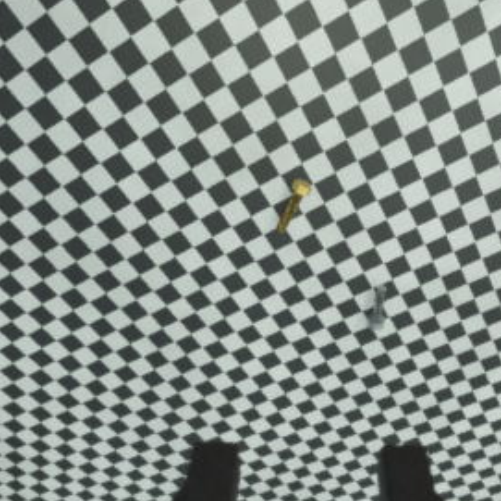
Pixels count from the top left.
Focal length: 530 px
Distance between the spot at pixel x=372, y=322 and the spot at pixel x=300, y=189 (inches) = 3 in
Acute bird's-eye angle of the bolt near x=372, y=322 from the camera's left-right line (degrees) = 90°
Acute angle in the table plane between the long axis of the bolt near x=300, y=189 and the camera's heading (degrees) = 19°
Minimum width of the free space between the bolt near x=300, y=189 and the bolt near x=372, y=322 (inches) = 2 in
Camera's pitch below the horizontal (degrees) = 60°
